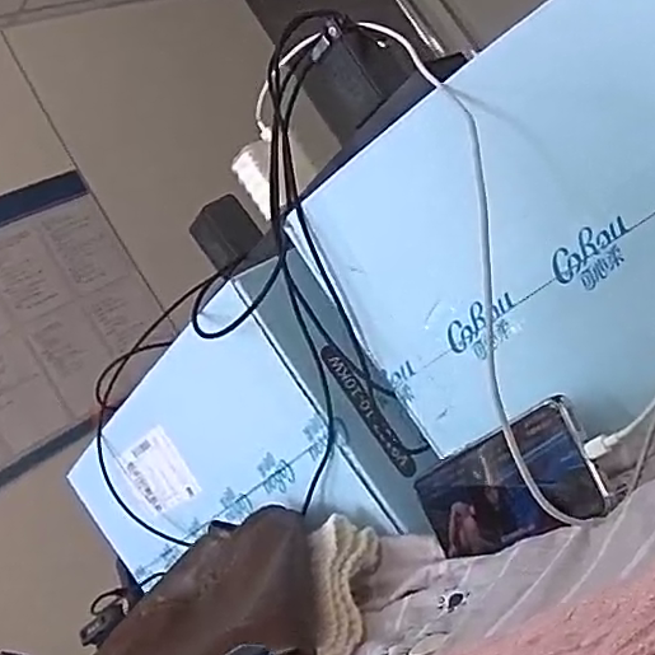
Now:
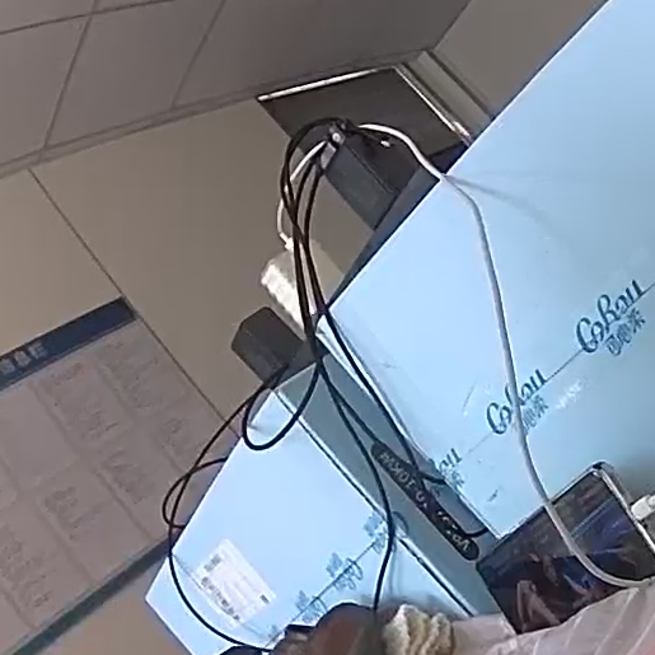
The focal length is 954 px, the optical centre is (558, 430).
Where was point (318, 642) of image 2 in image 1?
[241, 542]
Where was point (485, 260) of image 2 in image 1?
[475, 174]
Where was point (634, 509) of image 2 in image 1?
[587, 447]
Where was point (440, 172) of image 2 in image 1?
[437, 80]
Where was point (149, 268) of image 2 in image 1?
[107, 145]
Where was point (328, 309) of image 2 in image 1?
[300, 204]
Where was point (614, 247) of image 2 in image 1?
[605, 181]
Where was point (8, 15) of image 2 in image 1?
out of view
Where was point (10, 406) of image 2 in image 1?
out of view
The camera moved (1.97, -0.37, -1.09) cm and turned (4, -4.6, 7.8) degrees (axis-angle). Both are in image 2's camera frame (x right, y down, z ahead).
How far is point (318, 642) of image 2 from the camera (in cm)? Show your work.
Match in image 1: (241, 542)
Lens distortion: too large to triangulate
Depth by eye ≈ 70.3 cm
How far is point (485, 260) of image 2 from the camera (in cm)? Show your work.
Match in image 1: (475, 174)
Lens distortion: too large to triangulate
Depth by eye ≈ 57.2 cm
